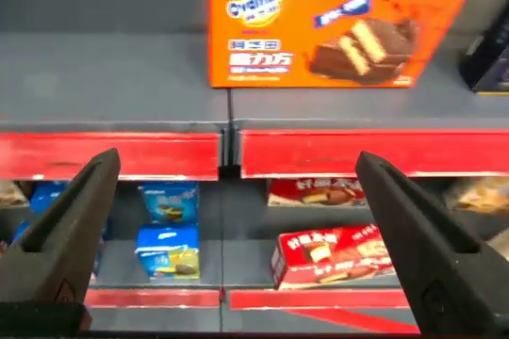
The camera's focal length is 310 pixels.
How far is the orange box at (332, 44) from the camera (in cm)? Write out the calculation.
True span ≈ 18.0 cm
Endpoints: (207, 44), (438, 44)
Span in the image = 438 − 207 = 231 px
Depth = focal length × true span / span in the image = 310 × 18.0 / 231 = 24.2 cm
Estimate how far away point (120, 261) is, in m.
0.588
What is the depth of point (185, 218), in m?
0.627
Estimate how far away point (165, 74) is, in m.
0.288
